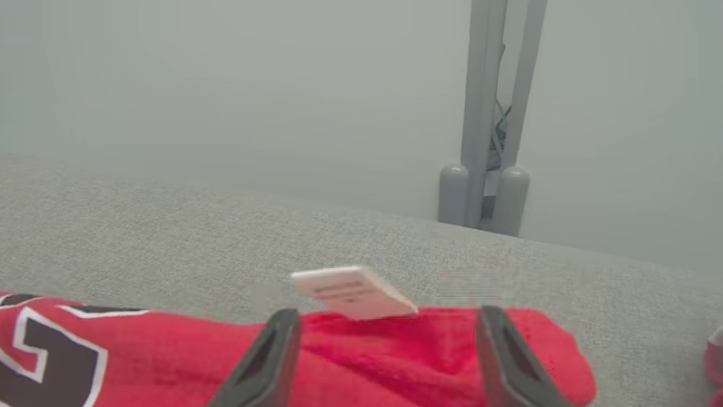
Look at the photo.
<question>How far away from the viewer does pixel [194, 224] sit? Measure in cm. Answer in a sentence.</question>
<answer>The range from the camera to pixel [194, 224] is 33.8 cm.</answer>
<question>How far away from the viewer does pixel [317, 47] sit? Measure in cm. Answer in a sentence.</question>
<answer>The range from the camera to pixel [317, 47] is 56.8 cm.</answer>
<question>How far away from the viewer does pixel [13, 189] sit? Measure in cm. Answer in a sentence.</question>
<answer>The range from the camera to pixel [13, 189] is 39.0 cm.</answer>
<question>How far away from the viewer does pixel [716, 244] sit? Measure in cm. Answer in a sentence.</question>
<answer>The range from the camera to pixel [716, 244] is 54.8 cm.</answer>
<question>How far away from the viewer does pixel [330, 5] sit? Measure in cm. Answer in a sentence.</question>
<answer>The range from the camera to pixel [330, 5] is 53.3 cm.</answer>
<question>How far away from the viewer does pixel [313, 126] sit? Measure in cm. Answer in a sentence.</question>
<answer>The range from the camera to pixel [313, 126] is 64.1 cm.</answer>
